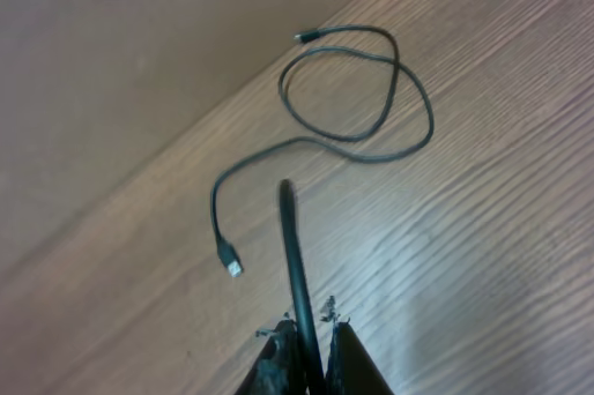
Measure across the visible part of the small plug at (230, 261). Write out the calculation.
Physical size ≈ 4.4 cm
Edges: (219, 241), (239, 275)
Size in pixels = √((239 - 219)² + (275 - 241)²) = 39 px
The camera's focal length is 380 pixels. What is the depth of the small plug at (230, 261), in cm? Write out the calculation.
Depth = focal length × physical size / size in pixels = 380 × 4.4 / 39 = 42.9 cm
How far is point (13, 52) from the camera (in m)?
0.31
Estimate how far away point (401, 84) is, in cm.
41.1
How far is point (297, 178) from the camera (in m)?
0.41
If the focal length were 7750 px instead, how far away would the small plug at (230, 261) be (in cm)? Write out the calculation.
Depth = focal length × physical size / size in pixels = 7750 × 4.4 / 39 = 874.4 cm
